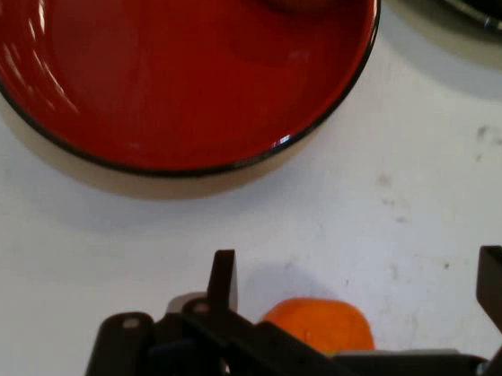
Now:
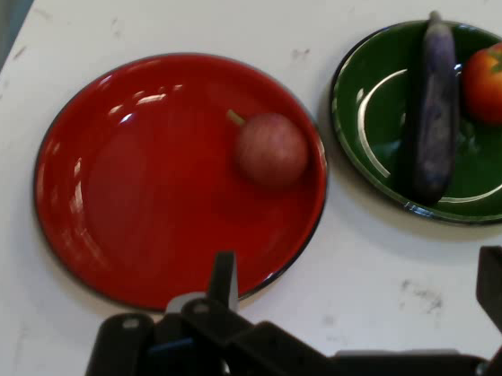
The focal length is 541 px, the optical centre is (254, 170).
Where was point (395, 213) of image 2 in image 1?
[466, 40]
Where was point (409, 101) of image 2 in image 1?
out of view
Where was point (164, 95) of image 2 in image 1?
out of view
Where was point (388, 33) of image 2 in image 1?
out of view
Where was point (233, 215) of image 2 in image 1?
[248, 50]
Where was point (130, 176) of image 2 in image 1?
[105, 0]
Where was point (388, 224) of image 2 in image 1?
[457, 56]
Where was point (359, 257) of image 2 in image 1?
[420, 100]
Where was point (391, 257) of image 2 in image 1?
[461, 98]
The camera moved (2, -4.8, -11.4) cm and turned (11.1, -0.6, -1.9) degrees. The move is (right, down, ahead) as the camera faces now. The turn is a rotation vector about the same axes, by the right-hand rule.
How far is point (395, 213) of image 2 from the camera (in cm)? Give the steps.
In image 1: (466, 40)
Lens distortion: small
With the camera's turn undone = (466, 40) rotated by (-11.1, 0.6, 1.9) degrees = (469, 154)
Parallax in x = 469 - 395 = 74 px
Pixels from centre = 469 - 254 = 215 px
Depth = (focal length × move right - pixels from centre × move ahead) / parallax = (541 × 2 - 215 × (-11.4)) / 74 = (1082 - (-2451)) / 74 = 3533 / 74 = 47.7 cm
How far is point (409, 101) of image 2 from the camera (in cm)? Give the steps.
In image 1: out of view, so can't triangulate
Depth ≈ 53.9 cm
